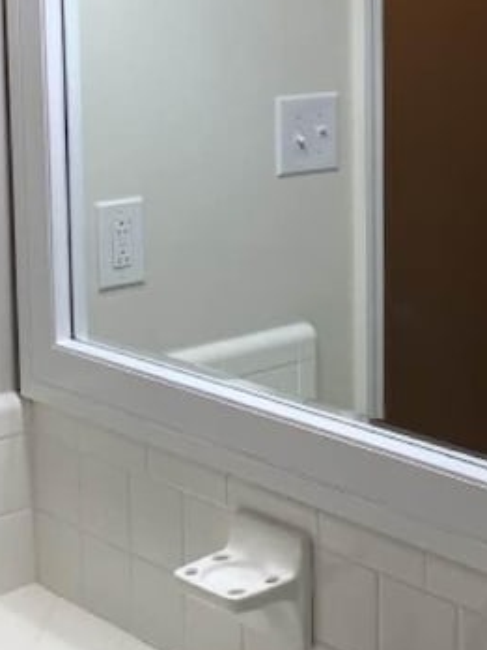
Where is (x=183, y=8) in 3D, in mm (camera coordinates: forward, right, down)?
(1645, -74, -389)

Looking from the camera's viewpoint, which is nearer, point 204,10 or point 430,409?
point 430,409

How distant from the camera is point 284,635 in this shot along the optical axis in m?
1.43

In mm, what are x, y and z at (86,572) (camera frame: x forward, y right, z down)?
(1720, -191, 300)

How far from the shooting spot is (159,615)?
1618 mm

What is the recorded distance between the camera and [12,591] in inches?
70.3

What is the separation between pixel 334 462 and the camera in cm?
132

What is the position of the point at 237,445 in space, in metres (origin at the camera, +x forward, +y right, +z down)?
(1.44, -0.01, 0.12)

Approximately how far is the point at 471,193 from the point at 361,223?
231 millimetres

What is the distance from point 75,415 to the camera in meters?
1.67

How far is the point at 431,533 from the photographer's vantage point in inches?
48.7

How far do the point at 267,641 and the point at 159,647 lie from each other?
0.65 ft

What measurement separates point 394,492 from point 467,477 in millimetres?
90

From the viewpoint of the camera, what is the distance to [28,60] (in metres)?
1.61

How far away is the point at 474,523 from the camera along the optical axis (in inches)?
46.9

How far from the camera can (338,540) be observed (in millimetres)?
1357

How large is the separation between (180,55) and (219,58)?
0.16 feet

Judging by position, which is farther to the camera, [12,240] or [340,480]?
[12,240]

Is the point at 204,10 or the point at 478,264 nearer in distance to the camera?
the point at 478,264

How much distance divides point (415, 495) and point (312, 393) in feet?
0.75

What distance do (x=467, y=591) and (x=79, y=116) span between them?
0.75 meters
